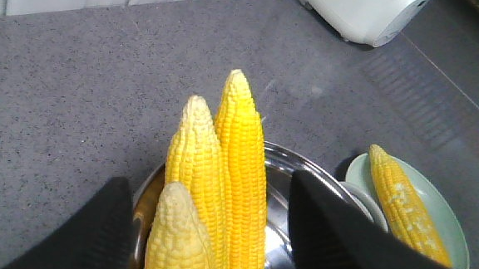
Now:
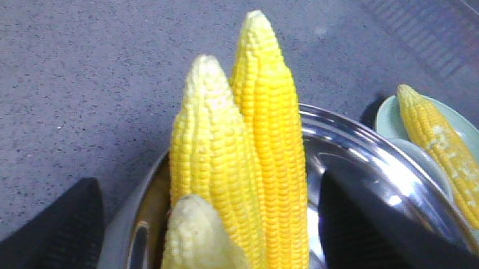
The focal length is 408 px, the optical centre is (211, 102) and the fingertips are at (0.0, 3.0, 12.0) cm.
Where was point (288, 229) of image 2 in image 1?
[247, 235]
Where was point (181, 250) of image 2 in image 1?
[165, 214]
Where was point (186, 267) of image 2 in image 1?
[167, 227]
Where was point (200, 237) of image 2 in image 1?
[178, 207]
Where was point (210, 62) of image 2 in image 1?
[200, 100]
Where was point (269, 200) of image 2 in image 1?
[235, 209]
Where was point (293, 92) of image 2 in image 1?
[259, 130]
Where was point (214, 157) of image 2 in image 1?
[196, 166]
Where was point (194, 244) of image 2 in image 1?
[173, 211]
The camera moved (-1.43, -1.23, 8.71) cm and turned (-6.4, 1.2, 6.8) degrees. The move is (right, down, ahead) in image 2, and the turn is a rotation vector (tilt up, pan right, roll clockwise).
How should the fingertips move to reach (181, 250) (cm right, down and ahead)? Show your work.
Match in image 1: (165, 214)
Lens distortion: small
With the camera's turn undone = (165, 214) rotated by (6.4, -1.2, -6.8) degrees = (168, 172)
Parallax in y = 172 - 250 = -78 px
Pixels from centre = 172 - 102 = 70 px
Depth = (focal length * move down - pixels from centre * move ahead) / parallax = (408 * (-1.23) - 70 * 8.71) / (-78) = (-501.84 - 609.7) / (-78) = -1111.54 / (-78) = 14.3 cm
Right of the camera = (x - centre x) * depth / focal length = (181 - 211) * 14.3 / 408 = -1.1 cm
Down from the camera = (y - centre y) * depth / focal length = (250 - 102) * 14.3 / 408 = 5.2 cm
From the fingertips = (right, down, depth) - fingertips = (-1.1, 5.2, 14.3) - (0.0, 3.0, 12.0) = (-1.1, 2.2, 2.3) cm
Between the fingers? no
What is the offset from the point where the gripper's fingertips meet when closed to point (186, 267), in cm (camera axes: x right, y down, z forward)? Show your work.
Match in image 1: (167, 227)
Lens distortion: small
With the camera's turn undone = (167, 227) rotated by (6.4, -1.2, -6.8) degrees = (172, 184)
Parallax in y = 184 - 267 = -83 px
Pixels from centre = 184 - 102 = 82 px
Depth = (focal length * move down - pixels from centre * move ahead) / parallax = (408 * (-1.23) - 82 * 8.71) / (-83) = (-501.84 - 714.22) / (-83) = -1216.06 / (-83) = 14.7 cm
Right of the camera = (x - centre x) * depth / focal length = (186 - 211) * 14.7 / 408 = -0.9 cm
Down from the camera = (y - centre y) * depth / focal length = (267 - 102) * 14.7 / 408 = 5.9 cm
From the fingertips = (right, down, depth) - fingertips = (-0.9, 5.9, 14.7) - (0.0, 3.0, 12.0) = (-0.9, 2.9, 2.7) cm
Between the fingers? no
